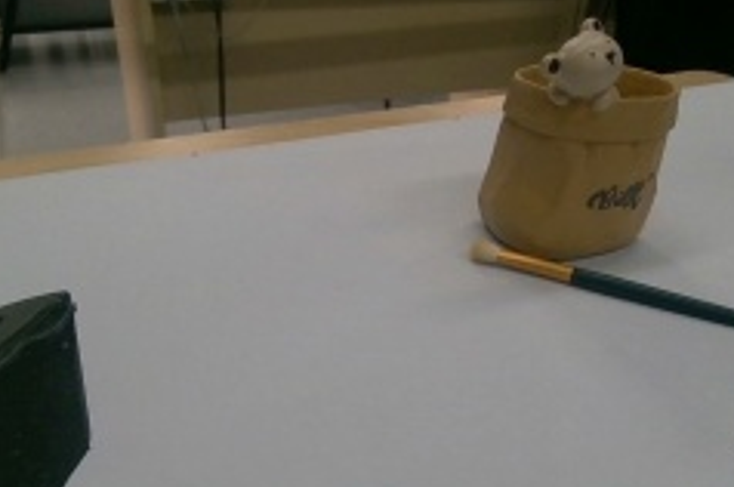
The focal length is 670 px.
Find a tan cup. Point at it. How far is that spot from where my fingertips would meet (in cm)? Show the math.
Where the fingertips would meet: at (403, 320), depth ≈ 11.2 cm
Tan cup: at (569, 183), depth ≈ 29.8 cm
Forward = object depth - fingertip depth = 29.8 - 11.2 = 18.6 cm
Right of the fingertips ≈ 9.0 cm
Down from the fingertips ≈ -5.8 cm
Straight-line distance = √(forward² + right² + down²) = √(18.6² + 9.0² + (-5.8)²) = 21.5 cm
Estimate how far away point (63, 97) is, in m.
2.91
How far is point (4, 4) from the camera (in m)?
3.36
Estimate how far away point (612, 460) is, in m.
0.21
